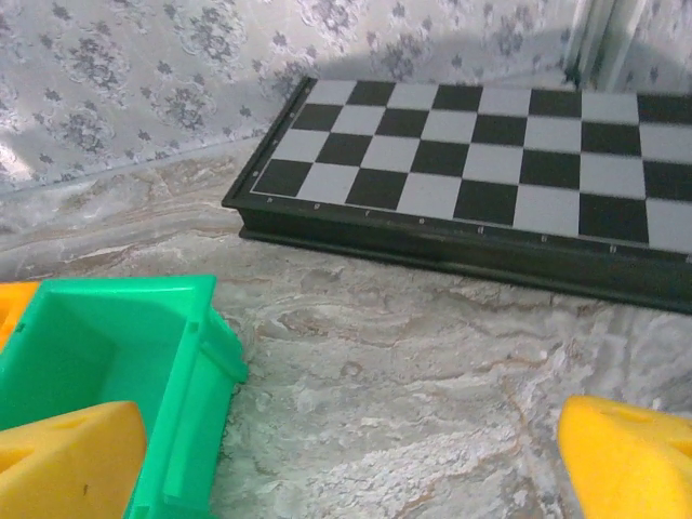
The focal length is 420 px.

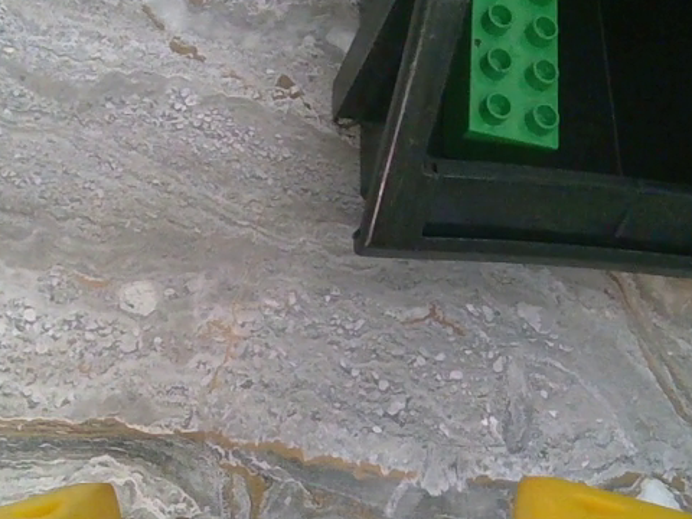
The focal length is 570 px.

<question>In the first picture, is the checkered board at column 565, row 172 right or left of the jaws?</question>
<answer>right</answer>
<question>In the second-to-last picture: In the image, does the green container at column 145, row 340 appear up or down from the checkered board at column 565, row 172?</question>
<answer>down</answer>
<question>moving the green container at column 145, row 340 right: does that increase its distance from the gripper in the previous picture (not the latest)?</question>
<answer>No.</answer>
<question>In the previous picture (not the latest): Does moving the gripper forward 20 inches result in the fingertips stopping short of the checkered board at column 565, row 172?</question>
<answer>No.</answer>
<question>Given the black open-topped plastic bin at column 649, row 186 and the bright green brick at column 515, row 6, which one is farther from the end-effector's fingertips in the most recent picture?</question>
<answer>bright green brick</answer>
